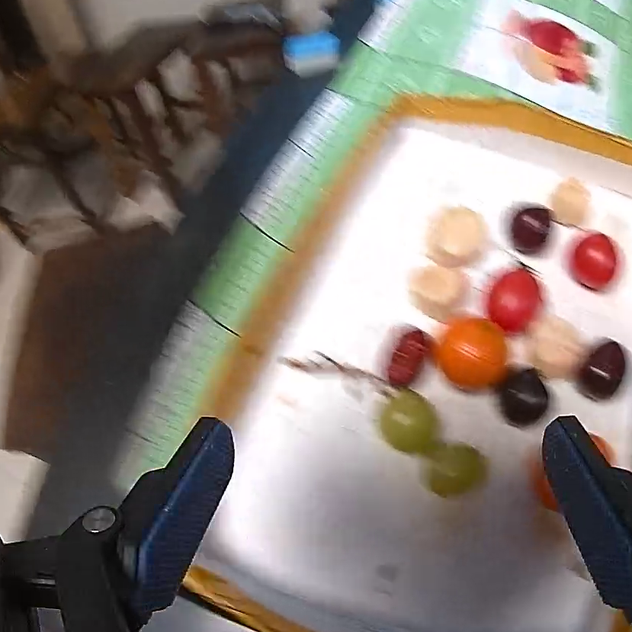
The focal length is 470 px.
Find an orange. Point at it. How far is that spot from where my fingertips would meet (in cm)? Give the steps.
Where the fingertips would meet: at (385, 418), depth ≈ 13.1 cm
Orange: at (472, 353), depth ≈ 19.5 cm
Forward = object depth - fingertip depth = 19.5 - 13.1 = 6.4 cm
Right of the fingertips ≈ 3.6 cm
Down from the fingertips ≈ -1.1 cm
Total distance = sqrt(forward^2 + right^2 + down^2) = sqrt(6.4^2 + 3.6^2 + (-1.1)^2) = 7.4 cm
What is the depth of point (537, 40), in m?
0.35
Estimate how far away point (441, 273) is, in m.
0.23
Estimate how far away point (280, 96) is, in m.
0.35
